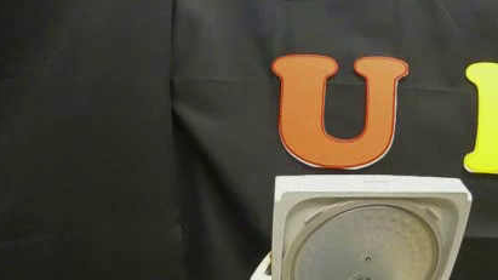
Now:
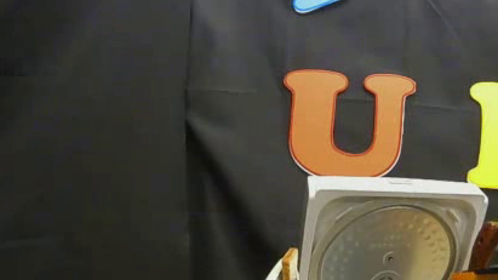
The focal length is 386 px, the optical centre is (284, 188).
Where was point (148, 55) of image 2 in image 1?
[131, 48]
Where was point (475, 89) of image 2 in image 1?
[471, 70]
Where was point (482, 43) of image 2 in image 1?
[478, 22]
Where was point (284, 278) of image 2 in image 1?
[271, 272]
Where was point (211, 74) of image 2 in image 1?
[197, 64]
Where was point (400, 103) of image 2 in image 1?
[392, 86]
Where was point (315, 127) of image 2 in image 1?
[305, 113]
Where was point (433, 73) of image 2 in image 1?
[426, 54]
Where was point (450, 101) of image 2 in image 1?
[445, 83]
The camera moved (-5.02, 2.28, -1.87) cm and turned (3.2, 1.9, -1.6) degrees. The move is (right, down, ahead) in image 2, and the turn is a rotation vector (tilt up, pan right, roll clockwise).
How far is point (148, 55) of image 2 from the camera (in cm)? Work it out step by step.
In image 1: (131, 48)
Lens distortion: too large to triangulate
Estimated depth: about 80.1 cm
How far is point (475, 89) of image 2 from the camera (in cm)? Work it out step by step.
In image 1: (471, 70)
Lens distortion: too large to triangulate
Estimated depth: about 84.7 cm
